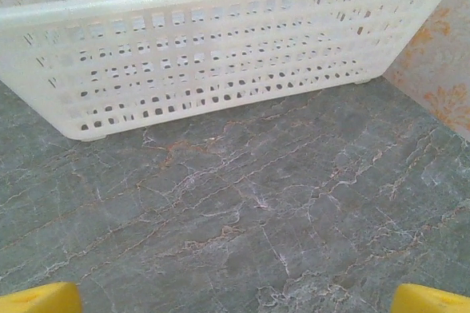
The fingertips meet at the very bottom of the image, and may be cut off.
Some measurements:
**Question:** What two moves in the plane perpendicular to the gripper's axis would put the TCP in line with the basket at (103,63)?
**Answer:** 7.4 cm left / 5.6 cm up.

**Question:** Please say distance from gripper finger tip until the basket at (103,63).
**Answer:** 14.9 cm.

